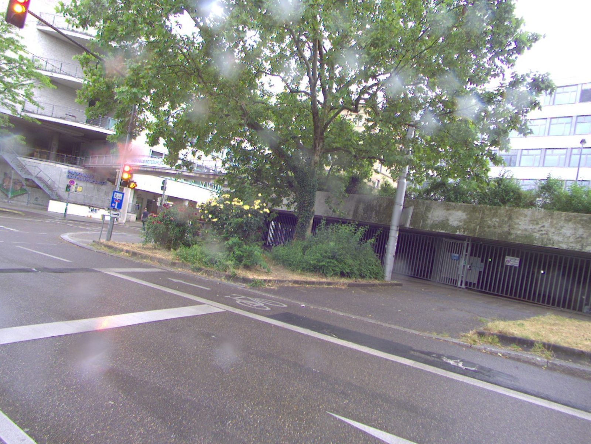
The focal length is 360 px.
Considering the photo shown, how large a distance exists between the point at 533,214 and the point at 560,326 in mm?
8834

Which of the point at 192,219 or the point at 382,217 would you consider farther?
the point at 382,217

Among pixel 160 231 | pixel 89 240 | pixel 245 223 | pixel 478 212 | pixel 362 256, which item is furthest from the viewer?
pixel 478 212

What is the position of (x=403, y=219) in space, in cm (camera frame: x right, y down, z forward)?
(445, -10, 1491)

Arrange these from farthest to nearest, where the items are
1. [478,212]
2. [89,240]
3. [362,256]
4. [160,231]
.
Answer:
[478,212], [89,240], [362,256], [160,231]

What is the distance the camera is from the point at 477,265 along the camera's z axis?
1804 cm

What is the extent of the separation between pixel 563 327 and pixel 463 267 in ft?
33.6

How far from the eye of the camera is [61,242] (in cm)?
1365

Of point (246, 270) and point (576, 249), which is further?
point (576, 249)

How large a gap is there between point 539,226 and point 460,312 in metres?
8.39

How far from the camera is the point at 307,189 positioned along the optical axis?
16.1 m

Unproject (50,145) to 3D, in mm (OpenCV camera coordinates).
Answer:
(-31399, -9409, 47606)

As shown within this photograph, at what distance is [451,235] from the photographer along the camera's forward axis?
18.2 meters

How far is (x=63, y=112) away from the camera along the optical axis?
39463mm

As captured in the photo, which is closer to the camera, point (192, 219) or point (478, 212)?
point (192, 219)

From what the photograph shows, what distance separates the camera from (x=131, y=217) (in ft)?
130

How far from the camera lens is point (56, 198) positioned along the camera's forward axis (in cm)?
3682

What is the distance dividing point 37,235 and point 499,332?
17149mm

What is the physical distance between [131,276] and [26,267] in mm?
2137

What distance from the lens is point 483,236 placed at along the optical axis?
55.8ft

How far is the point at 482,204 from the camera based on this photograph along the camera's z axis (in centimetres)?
1758

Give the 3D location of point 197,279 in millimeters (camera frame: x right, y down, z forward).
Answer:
(-2562, 1455, 9544)

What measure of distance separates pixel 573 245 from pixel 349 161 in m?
10.6
